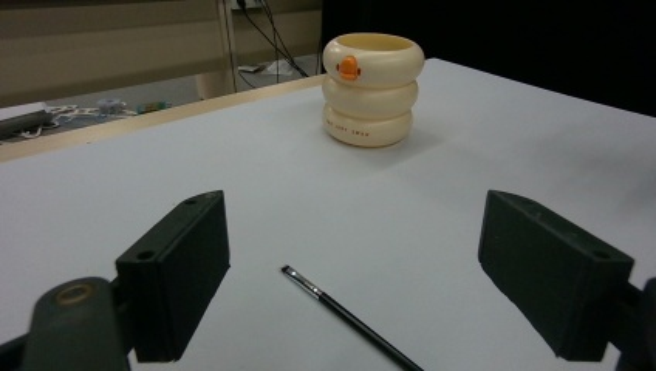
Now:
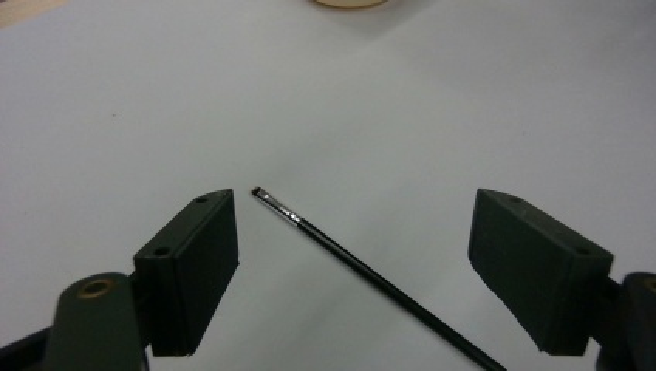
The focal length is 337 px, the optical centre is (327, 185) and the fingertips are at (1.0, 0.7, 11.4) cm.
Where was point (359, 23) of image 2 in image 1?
[372, 157]
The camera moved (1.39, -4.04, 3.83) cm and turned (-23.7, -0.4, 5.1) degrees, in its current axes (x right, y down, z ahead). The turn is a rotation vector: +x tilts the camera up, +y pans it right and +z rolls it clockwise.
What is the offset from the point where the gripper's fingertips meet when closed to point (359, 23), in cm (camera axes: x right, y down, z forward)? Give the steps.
Match in image 1: (372, 157)
Lens distortion: small
With the camera's turn undone = (372, 157) rotated by (23.7, 0.4, -5.1) degrees = (371, -2)
Disparity in y = -2 - 23 = -25 px
Pixels from centre = -2 - 185 = -187 px
Depth = (focal length · move down - pixels from centre · move ahead) / disparity = (337 · (-4.04) - (-187) · 3.83) / (-25) = (-1361.48 - (-716.21)) / (-25) = -645.27 / (-25) = 25.8 cm
Right of the camera = (x - centre x) · depth / focal length = (359 - 327) · 25.8 / 337 = 2.4 cm
Down from the camera = (y - centre y) · depth / focal length = (23 - 185) · 25.8 / 337 = -12.4 cm
Offset = (right, down, depth) - fingertips = (2.4, -12.4, 25.8) - (1.0, 0.7, 11.4) = (1.4, -13.1, 14.4) cm
Would closing now pinch that exact spot? no
